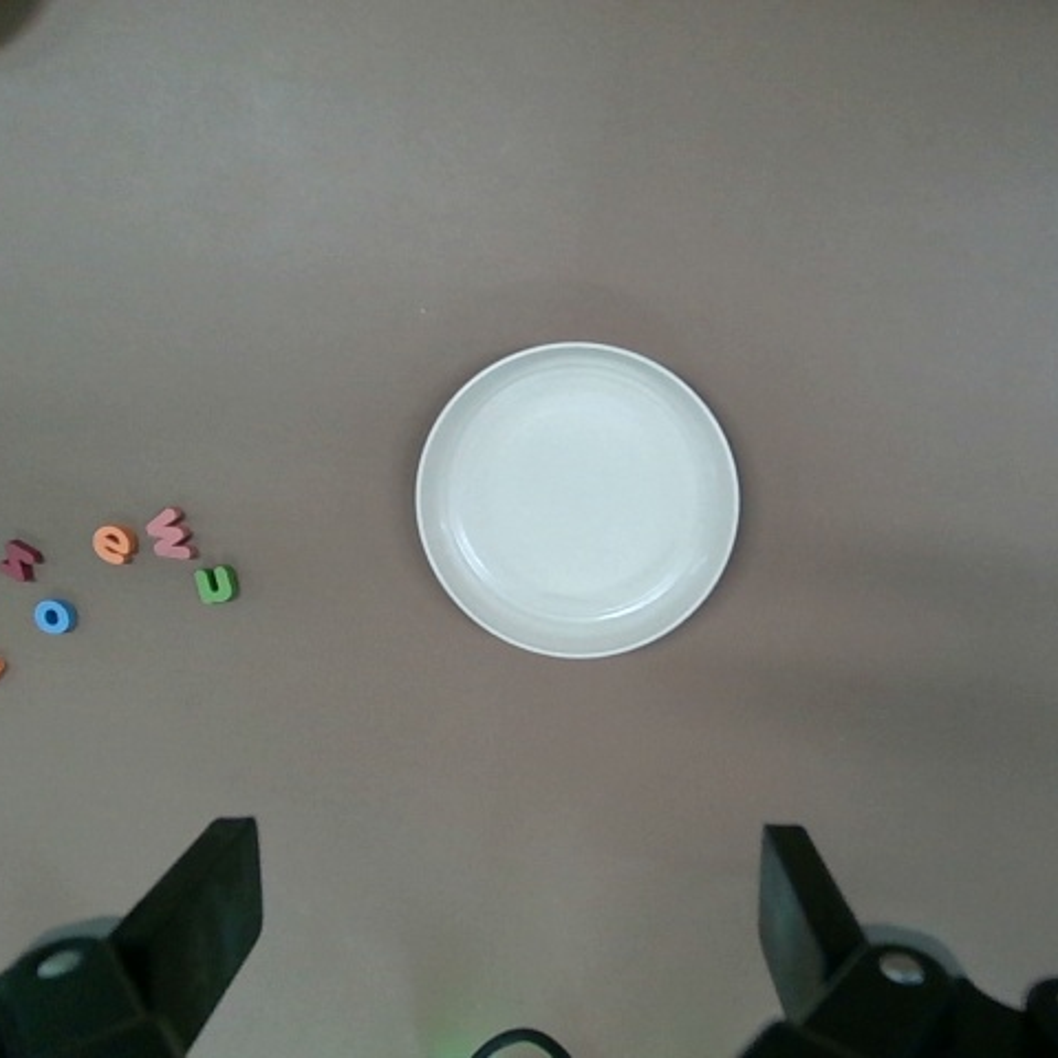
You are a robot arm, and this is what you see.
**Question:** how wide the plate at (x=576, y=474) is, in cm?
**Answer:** Roughly 19.8 centimeters

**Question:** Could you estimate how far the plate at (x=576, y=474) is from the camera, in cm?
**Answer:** Roughly 54.1 centimeters

